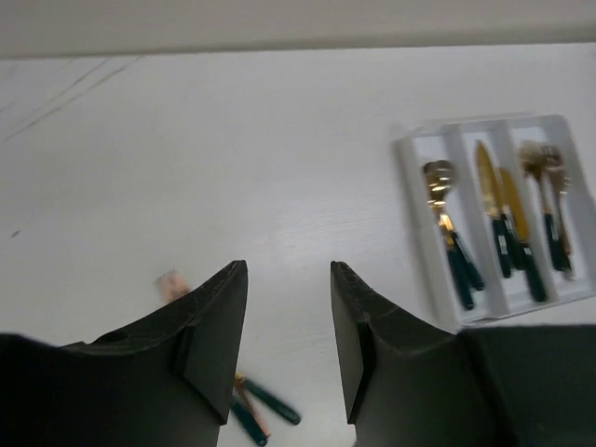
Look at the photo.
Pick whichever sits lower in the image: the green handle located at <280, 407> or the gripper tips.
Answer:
the green handle located at <280, 407>
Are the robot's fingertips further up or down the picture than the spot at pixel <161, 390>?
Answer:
up
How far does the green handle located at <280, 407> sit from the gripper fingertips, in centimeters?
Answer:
32.3
